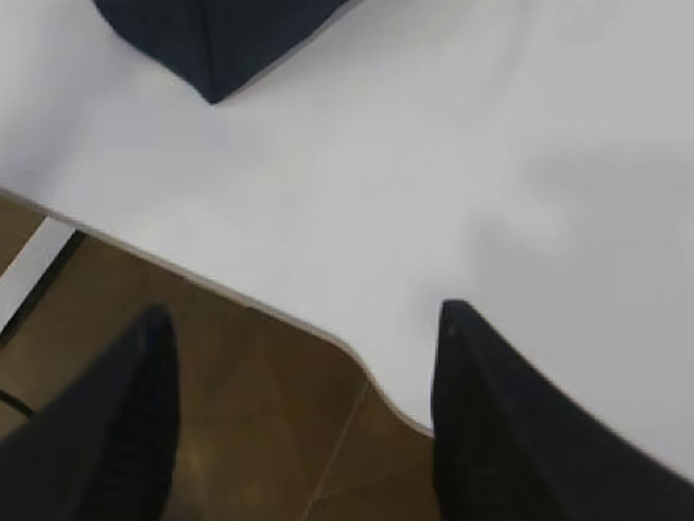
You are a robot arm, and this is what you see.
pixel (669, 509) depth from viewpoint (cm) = 7
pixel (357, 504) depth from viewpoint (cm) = 117
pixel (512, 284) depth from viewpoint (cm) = 45
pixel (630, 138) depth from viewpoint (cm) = 49
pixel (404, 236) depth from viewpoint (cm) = 47
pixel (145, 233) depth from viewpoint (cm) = 48
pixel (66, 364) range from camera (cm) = 122
